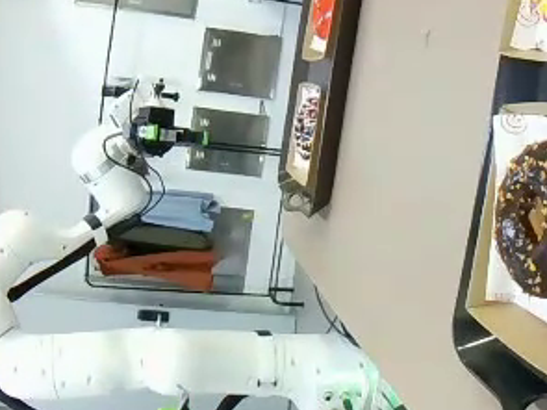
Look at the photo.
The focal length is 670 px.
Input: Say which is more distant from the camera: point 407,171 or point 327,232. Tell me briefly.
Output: Point 327,232.
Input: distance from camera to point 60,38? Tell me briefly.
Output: Somewhere near 153.7 inches.
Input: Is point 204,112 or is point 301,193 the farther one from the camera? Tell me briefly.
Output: Point 204,112 is deeper.
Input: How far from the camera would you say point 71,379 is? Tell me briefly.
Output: About 40.8 inches.
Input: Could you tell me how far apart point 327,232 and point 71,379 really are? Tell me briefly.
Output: 18.9 inches or so.
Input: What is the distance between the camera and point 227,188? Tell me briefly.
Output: 170.1 inches.
